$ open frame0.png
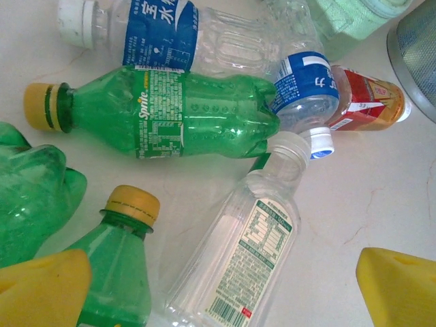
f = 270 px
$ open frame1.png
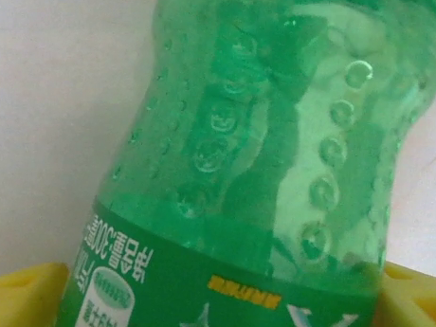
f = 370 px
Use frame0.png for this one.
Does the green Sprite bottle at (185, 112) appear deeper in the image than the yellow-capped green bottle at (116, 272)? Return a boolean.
true
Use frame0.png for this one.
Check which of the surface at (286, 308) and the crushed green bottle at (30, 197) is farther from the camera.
the surface at (286, 308)
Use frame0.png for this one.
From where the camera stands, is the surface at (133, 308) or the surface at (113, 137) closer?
the surface at (133, 308)
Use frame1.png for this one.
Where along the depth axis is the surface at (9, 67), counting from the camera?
approximately 9.5 centimetres
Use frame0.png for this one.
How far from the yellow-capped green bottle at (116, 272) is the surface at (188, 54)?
approximately 14.5 centimetres
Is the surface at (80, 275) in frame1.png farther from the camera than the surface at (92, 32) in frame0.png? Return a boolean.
false
